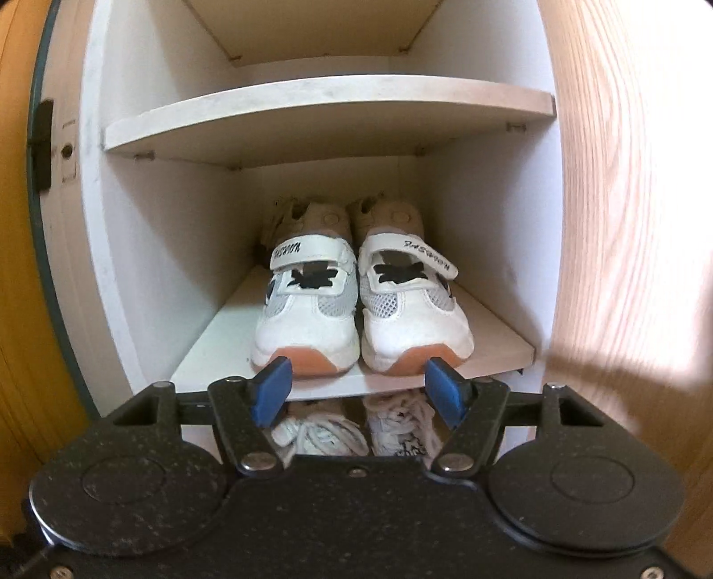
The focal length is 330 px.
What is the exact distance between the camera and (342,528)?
4.0 centimetres

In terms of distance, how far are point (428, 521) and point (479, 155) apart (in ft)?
1.003

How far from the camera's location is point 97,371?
95.7cm

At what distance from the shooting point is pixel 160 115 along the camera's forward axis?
0.137 metres

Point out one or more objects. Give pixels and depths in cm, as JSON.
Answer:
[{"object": "shelf", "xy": [499, 343], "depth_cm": 23.5}]

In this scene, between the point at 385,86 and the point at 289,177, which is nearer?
the point at 385,86

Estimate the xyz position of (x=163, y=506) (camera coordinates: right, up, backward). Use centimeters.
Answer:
(-3.2, -3.5, -3.8)

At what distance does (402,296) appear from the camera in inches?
7.91

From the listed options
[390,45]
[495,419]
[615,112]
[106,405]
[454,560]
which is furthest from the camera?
[106,405]

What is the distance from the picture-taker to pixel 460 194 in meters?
0.337

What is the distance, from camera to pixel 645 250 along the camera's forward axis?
12.0cm

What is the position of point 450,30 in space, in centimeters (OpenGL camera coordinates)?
(9.3, 27.0, -25.6)

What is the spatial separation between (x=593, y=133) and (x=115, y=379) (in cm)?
140.5

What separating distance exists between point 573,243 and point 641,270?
0.186 feet

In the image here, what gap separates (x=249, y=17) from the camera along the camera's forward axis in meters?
0.253

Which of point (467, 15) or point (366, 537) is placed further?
point (467, 15)

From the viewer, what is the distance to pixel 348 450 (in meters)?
0.290

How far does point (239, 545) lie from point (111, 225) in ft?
0.608
